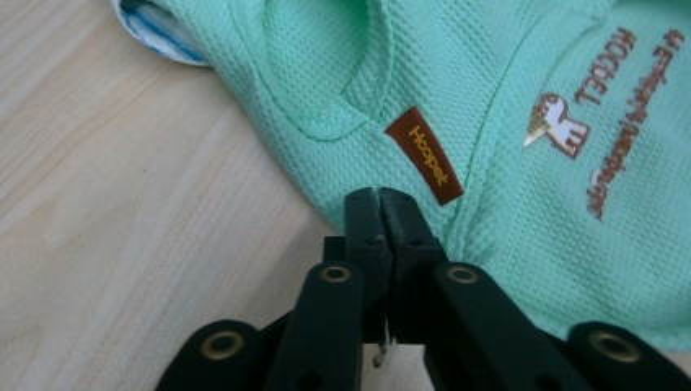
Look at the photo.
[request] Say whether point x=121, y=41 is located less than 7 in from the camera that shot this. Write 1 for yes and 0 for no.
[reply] 1
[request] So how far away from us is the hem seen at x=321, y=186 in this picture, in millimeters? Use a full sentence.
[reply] In camera coordinates, the hem seen at x=321, y=186 has a depth of 100 mm.
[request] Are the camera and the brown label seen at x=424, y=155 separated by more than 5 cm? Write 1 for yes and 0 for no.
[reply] 1
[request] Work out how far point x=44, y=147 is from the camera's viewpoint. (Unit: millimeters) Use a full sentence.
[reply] From the viewpoint of this photo, point x=44, y=147 is 116 mm away.
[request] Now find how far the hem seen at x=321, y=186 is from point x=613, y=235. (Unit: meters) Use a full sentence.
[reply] The segment joining point x=613, y=235 and the hem seen at x=321, y=186 has a length of 0.090 m.
